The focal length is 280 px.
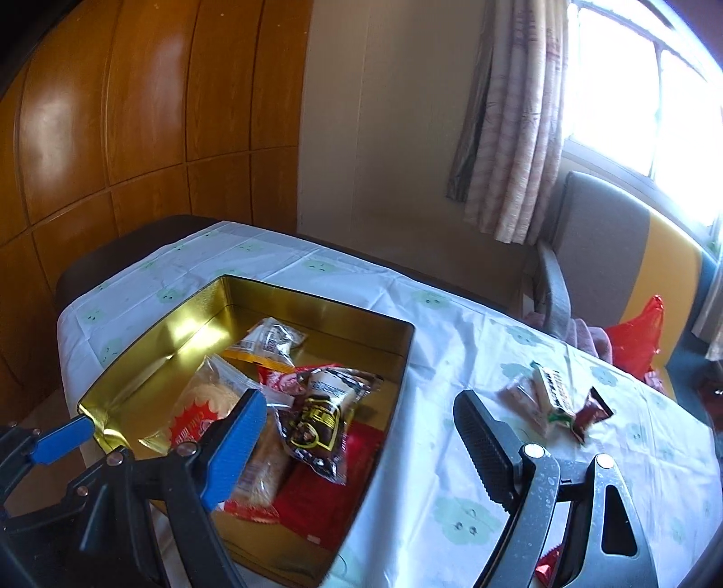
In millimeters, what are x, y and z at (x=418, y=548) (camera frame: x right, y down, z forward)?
(47, 185, 159)

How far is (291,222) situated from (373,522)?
1844mm

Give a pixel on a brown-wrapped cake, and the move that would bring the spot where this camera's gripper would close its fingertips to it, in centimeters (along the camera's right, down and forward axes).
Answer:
[326, 416], offset (-2.8, 4.3, 8.0)

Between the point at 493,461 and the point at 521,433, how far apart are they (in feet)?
0.831

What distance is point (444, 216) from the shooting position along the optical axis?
128.0 centimetres

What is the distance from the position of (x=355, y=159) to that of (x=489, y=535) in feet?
5.301

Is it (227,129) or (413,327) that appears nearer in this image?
(413,327)

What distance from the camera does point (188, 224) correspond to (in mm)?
707

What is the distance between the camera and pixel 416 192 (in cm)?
129.5

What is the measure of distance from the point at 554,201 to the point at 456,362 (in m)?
0.999

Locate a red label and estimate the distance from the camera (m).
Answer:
(191,425), 0.177 m

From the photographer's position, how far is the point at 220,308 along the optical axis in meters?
0.373

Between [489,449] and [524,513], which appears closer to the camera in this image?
[524,513]

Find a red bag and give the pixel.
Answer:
[642,335]

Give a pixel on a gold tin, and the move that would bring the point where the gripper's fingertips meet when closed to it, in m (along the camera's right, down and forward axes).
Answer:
(158, 326), offset (-0.239, -0.024, 0.138)

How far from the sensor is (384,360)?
32.8cm

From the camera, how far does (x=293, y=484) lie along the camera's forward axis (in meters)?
0.185

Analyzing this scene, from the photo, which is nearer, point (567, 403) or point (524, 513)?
point (524, 513)

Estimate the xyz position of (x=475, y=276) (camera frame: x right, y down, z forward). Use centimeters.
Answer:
(59.9, -20.2, 134.3)

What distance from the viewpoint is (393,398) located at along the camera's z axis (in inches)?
11.23

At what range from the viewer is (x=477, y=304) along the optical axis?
1.489 feet
